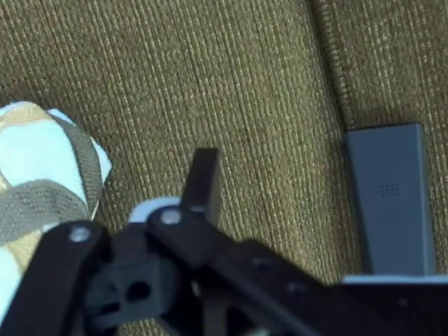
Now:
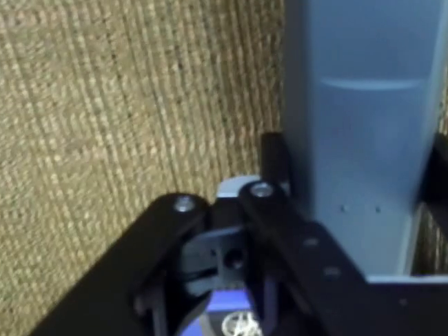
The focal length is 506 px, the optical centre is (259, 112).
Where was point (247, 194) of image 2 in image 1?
on the gripper
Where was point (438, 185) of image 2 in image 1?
on the gripper
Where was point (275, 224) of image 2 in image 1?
on the gripper
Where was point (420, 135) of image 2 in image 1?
moved
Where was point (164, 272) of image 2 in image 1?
on the gripper
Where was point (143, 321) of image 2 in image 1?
on the gripper
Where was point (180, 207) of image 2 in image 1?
on the gripper
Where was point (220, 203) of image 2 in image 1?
on the gripper
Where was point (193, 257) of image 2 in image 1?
on the gripper
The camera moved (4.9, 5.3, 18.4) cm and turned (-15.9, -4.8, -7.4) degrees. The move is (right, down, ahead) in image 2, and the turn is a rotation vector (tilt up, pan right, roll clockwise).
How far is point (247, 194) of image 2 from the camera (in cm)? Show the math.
Same point in image 1: it moves with the camera, so can't triangulate
Estimated depth ≈ 12.4 cm
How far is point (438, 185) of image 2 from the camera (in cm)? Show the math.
Same point in image 1: it moves with the camera, so can't triangulate
Estimated depth ≈ 15.1 cm
